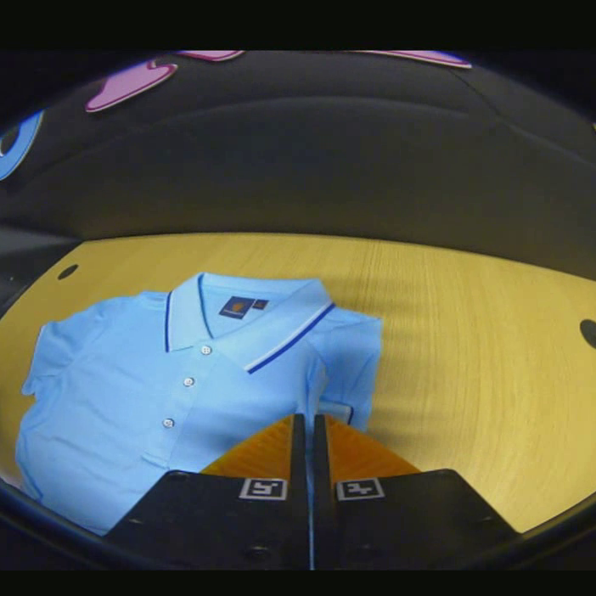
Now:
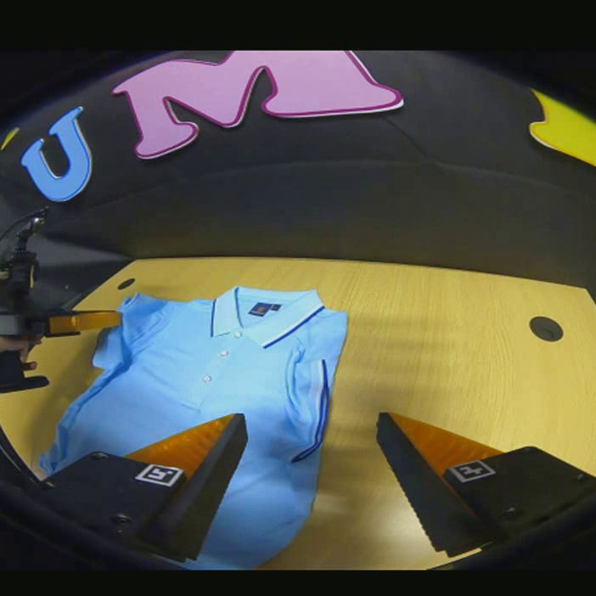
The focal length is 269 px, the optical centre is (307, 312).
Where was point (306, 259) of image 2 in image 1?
[296, 235]
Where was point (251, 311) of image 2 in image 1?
[223, 310]
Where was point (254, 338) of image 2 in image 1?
[231, 356]
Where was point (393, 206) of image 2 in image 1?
[436, 167]
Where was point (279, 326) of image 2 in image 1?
[269, 336]
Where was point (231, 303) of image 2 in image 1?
[193, 298]
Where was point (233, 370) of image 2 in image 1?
[205, 410]
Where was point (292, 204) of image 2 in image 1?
[288, 154]
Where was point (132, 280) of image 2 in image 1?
[75, 267]
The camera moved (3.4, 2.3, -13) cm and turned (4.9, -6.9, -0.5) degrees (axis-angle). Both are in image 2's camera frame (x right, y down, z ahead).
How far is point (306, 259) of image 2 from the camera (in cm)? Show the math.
In image 1: (296, 235)
Lens distortion: too large to triangulate
Depth ≈ 51.5 cm
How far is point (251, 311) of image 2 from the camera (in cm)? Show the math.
In image 1: (223, 310)
Lens distortion: small
Corrected for the turn = (223, 310) rotated by (-4.9, 6.9, 0.5) degrees = (257, 332)
Disparity in y = 332 - 311 = 21 px
Pixels from centre = 332 - 312 = 20 px
Depth = (focal length * move down - pixels from centre * move ahead) / disparity = (269 * 2.3 - 20 * (-13)) / 21 = (618.7 - (-260)) / 21 = 878.7 / 21 = 41.8 cm
